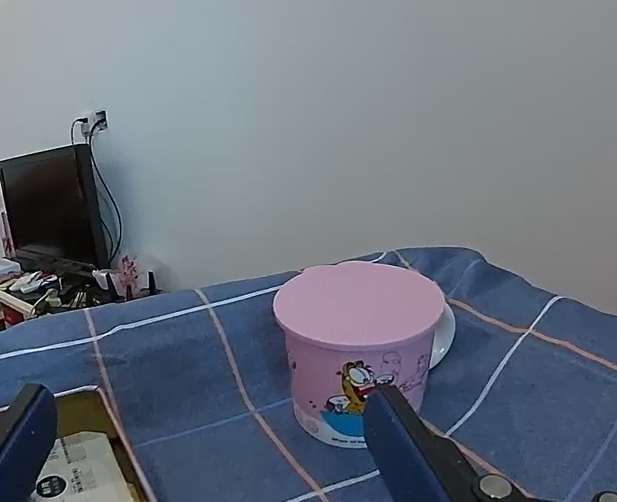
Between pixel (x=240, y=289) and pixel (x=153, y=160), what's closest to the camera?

pixel (x=240, y=289)

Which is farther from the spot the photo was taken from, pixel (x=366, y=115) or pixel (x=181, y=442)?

pixel (x=366, y=115)

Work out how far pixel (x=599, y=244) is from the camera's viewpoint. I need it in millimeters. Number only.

773

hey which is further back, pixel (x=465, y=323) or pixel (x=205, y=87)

pixel (x=205, y=87)

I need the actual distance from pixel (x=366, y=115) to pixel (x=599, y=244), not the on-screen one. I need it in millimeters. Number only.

572

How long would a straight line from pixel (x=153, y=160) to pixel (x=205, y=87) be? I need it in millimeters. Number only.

330

